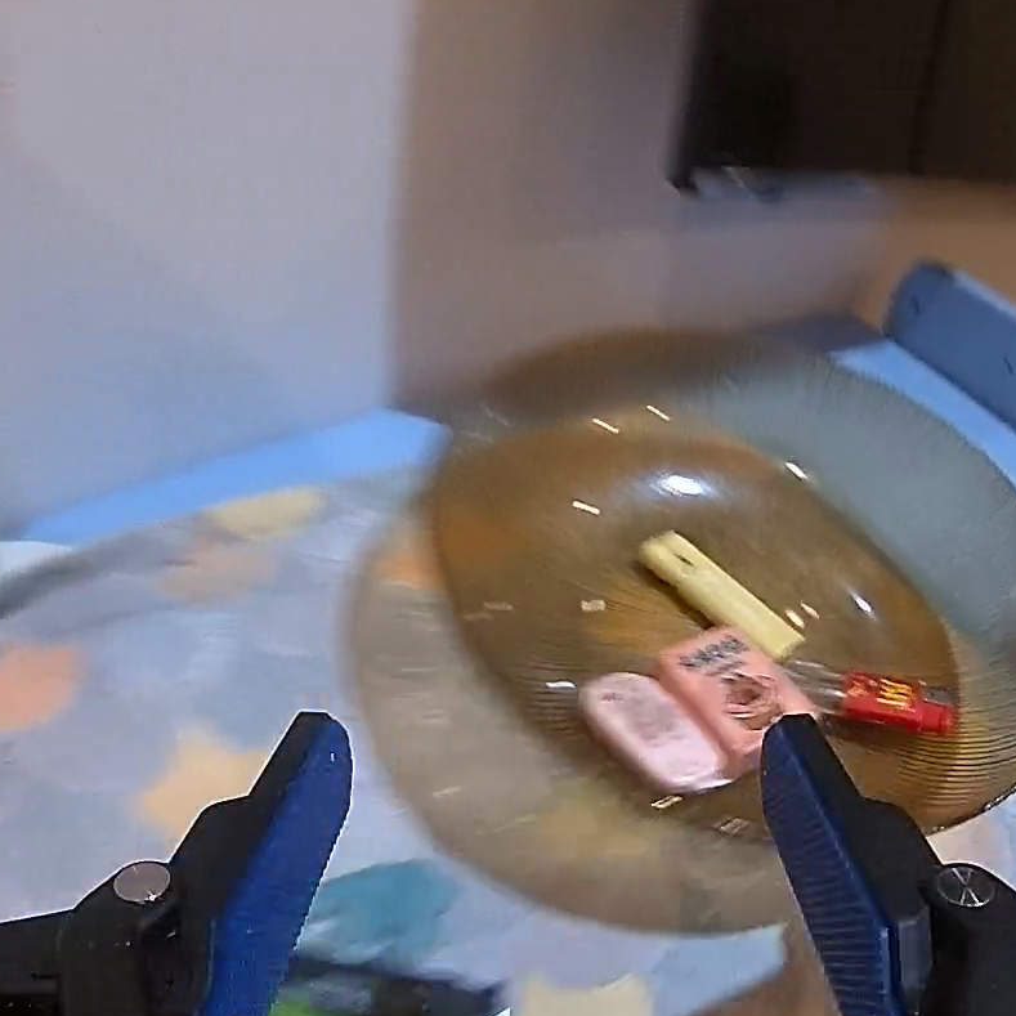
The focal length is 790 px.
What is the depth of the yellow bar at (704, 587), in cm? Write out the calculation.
True span ≈ 8.2 cm
Opposite edges: (648, 540), (788, 657)
Span in pixels = sqrt((788 - 648)^2 + (657 - 540)^2) = 182 px
Distance = focal length * true span / span in pixels = 790 * 8.2 / 182 = 35.6 cm
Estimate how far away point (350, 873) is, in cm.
23.8
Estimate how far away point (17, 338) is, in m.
0.290
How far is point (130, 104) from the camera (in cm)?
25.9
